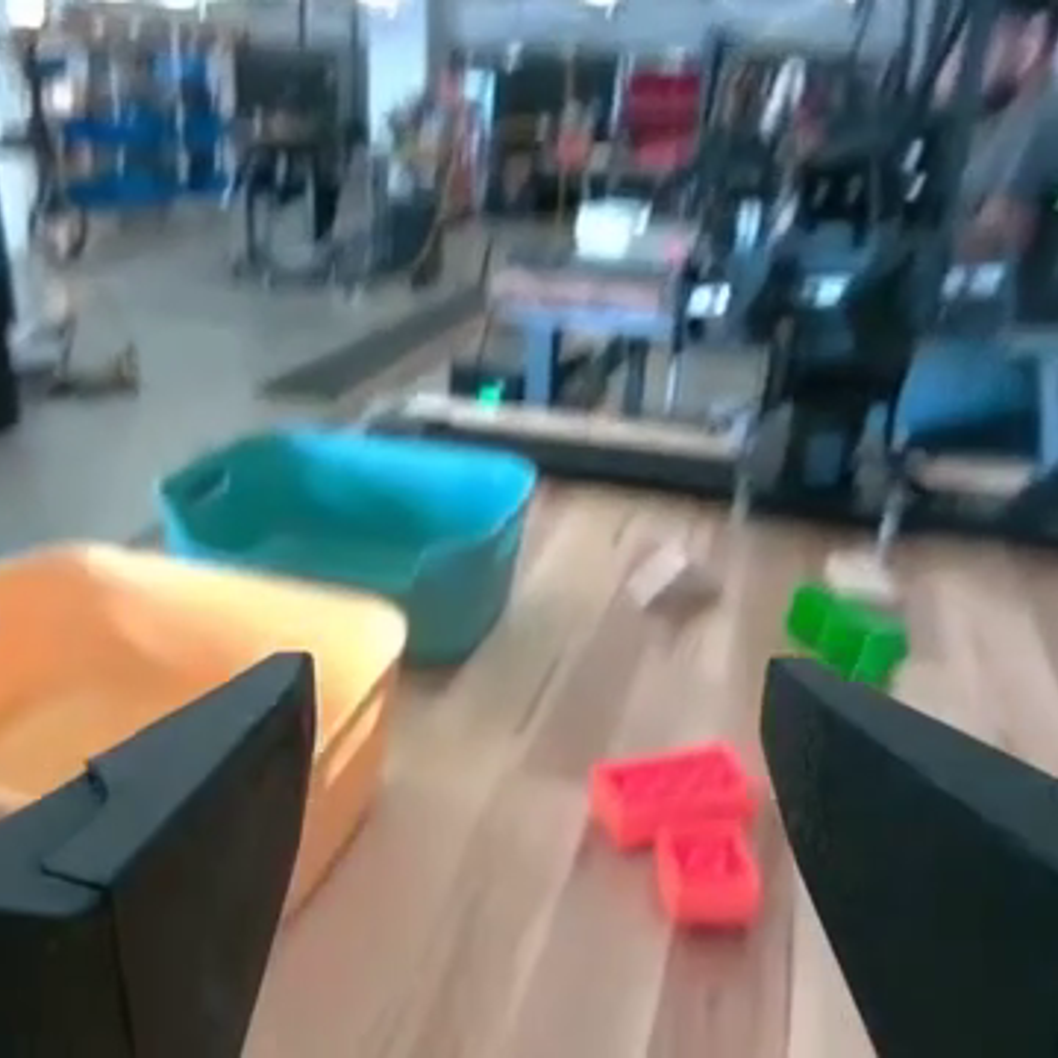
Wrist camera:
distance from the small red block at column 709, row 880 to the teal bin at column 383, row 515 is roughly 13.9 inches
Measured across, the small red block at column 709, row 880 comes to 1.5 inches.
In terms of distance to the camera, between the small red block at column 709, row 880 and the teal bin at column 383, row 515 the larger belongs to the teal bin.
